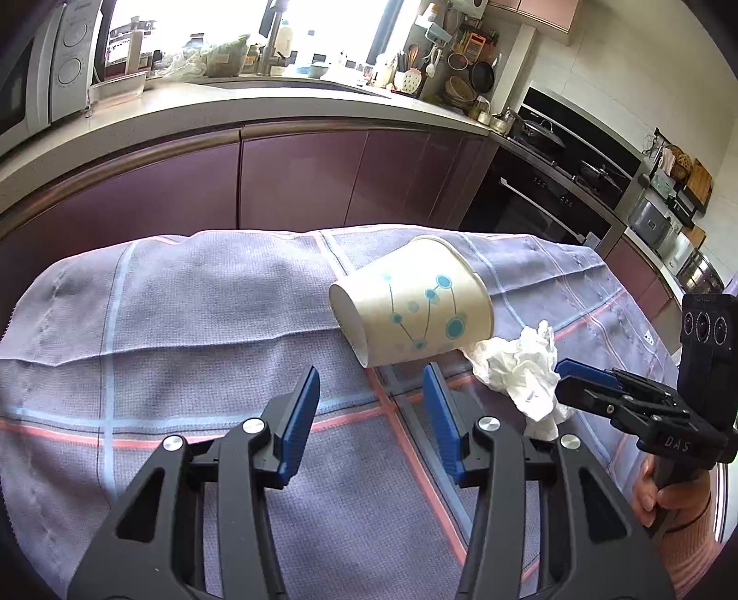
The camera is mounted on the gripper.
Compute the depth of the kitchen counter @ (230,101) in camera coordinates.
Options: 18.0 centimeters | 50.2 centimeters | 10.8 centimeters | 30.1 centimeters
30.1 centimeters
Work out how far the purple cabinets @ (300,175) is from the camera's viewpoint.
Options: 105.6 centimeters | 52.6 centimeters
52.6 centimeters
From the camera, how far is the crumpled white tissue @ (521,369)?
Options: 10.9 centimeters | 4.9 centimeters | 7.3 centimeters | 16.2 centimeters
16.2 centimeters
Tell me the distance from the camera to the purple checked cloth @ (184,323).
Options: 9.4 centimeters | 13.9 centimeters
13.9 centimeters
Give the range difference of the point at (536,98) relative to the point at (271,465).
Options: 47.6 centimeters | 30.0 centimeters | 75.5 centimeters | 119.8 centimeters
119.8 centimeters
